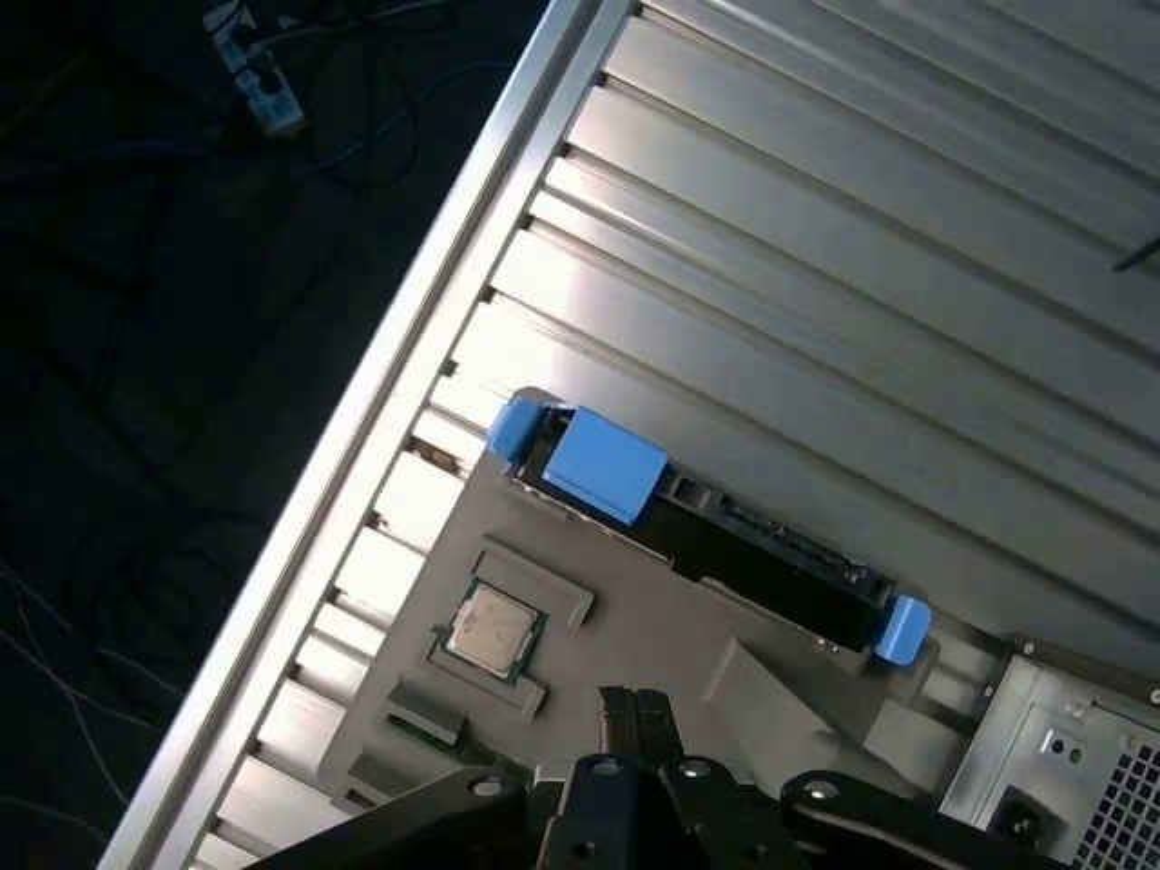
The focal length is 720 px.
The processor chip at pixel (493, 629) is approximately 3.7 cm in width.
